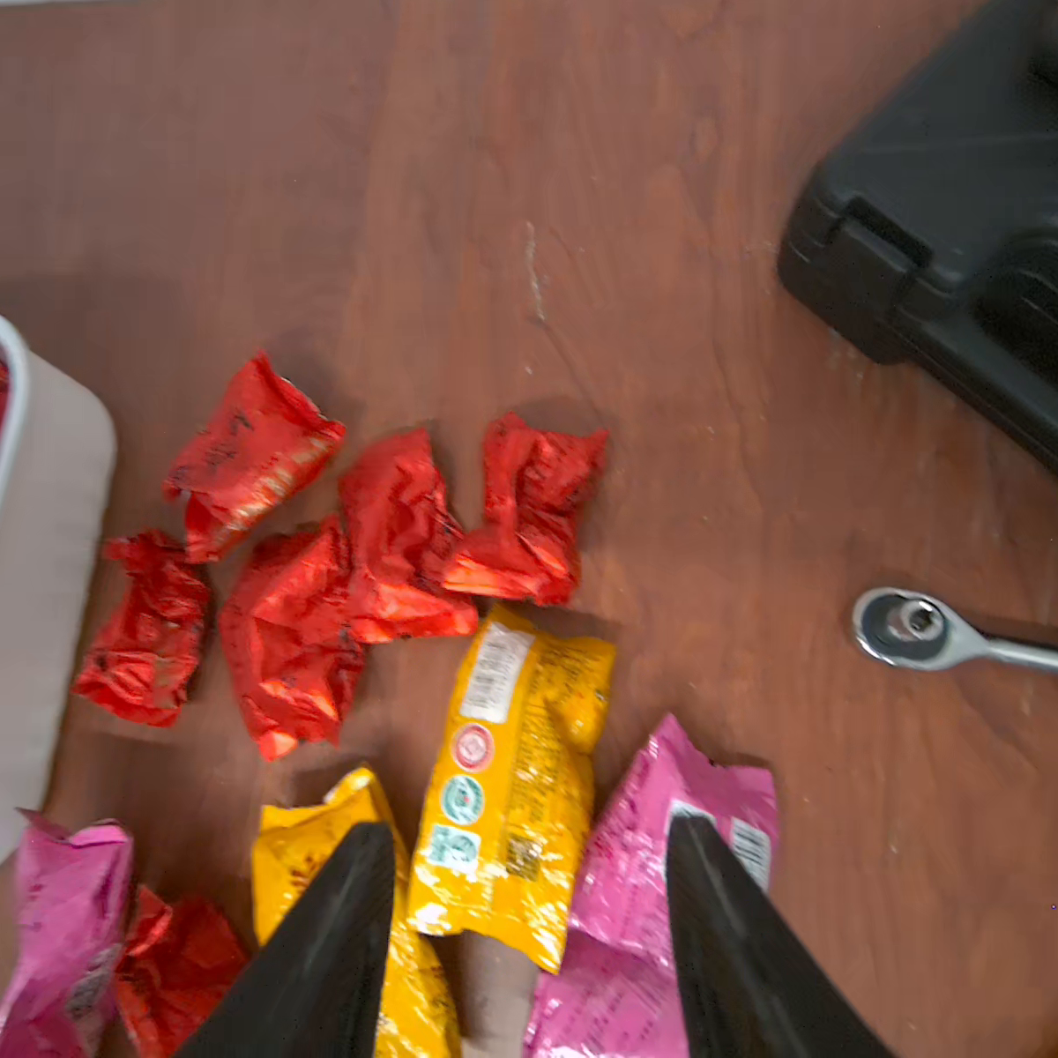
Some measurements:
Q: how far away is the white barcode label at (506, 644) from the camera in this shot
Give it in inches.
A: Roughly 9.2 inches
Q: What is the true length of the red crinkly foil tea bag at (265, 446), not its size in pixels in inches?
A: Roughly 3.0 inches
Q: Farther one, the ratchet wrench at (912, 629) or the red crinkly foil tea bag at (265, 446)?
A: The red crinkly foil tea bag
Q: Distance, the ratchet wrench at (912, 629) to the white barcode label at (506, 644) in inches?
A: Roughly 6.0 inches
